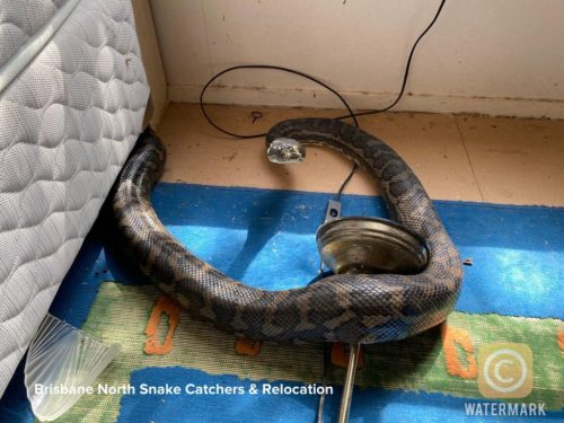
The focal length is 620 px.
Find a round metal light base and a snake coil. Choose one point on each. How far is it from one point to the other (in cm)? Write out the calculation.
Round metal light base: pixel (370, 247), depth ≈ 133.6 cm
Snake coil: pixel (311, 301), depth ≈ 125.4 cm
Difference across the image ≈ 16.6 cm
Depth difference = 133.6 - 125.4 = 8.2 cm
Distance = √(difference across the image² + depth difference²) = √(16.6² + 8.2²) = 18.5 cm
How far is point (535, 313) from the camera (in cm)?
140.8
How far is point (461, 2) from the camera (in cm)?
170.5
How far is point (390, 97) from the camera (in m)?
1.93
